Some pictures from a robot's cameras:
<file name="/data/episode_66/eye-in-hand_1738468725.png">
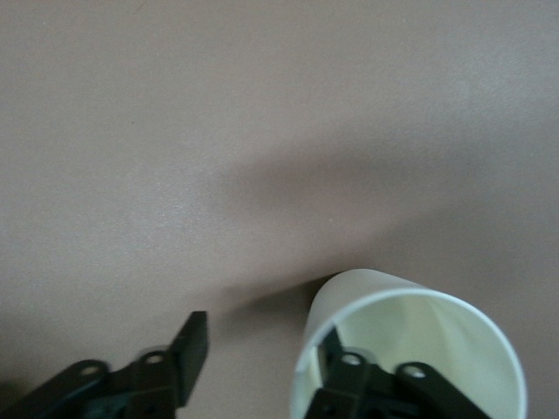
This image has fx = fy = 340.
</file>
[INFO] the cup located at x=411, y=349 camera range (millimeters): 189
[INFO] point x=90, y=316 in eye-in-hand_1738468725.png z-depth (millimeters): 194
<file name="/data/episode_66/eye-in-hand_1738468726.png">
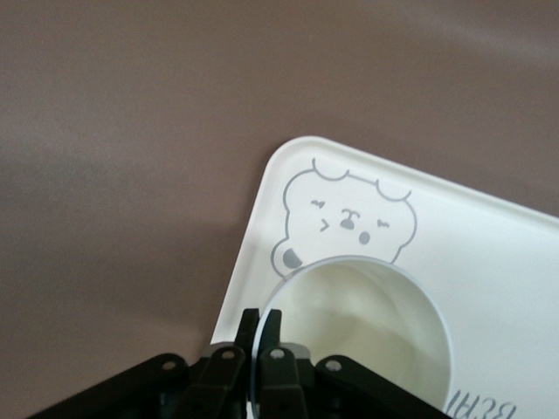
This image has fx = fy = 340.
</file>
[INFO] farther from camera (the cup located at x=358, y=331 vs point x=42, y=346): point x=42, y=346
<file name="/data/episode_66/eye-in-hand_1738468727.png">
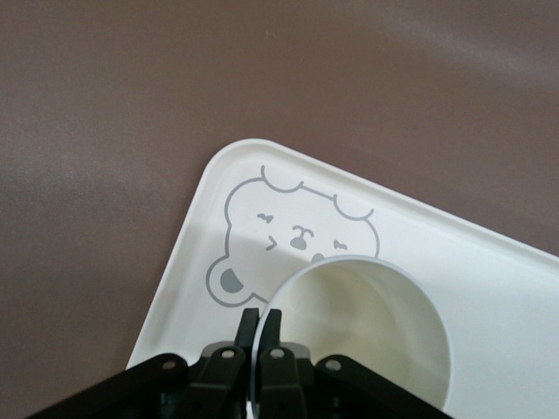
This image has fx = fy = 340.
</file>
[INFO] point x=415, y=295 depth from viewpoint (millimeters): 159
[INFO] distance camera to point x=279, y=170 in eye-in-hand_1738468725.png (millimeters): 189
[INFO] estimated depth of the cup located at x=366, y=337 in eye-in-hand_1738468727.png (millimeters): 191
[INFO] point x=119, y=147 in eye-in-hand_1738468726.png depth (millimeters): 239
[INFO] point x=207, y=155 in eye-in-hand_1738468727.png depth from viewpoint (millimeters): 215
